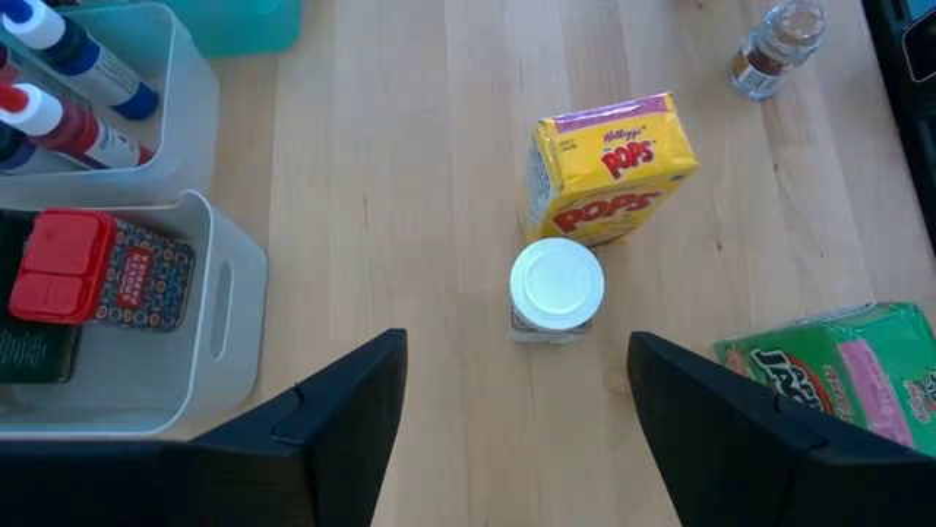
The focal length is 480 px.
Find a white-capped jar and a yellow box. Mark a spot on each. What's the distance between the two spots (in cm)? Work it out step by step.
White-capped jar: pixel (557, 277), depth ~ 22.5 cm
Yellow box: pixel (612, 160), depth ~ 21.8 cm
Offset in the image plane ~ 5.9 cm
Depth offset = 22.5 - 21.8 = 0.7 cm
Distance = sqrt(offset in the image plane**2 + depth offset**2) = sqrt(5.9**2 + 0.7**2) = 5.9 cm
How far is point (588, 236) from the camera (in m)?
0.306
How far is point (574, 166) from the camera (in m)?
0.219
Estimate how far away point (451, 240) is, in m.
0.345
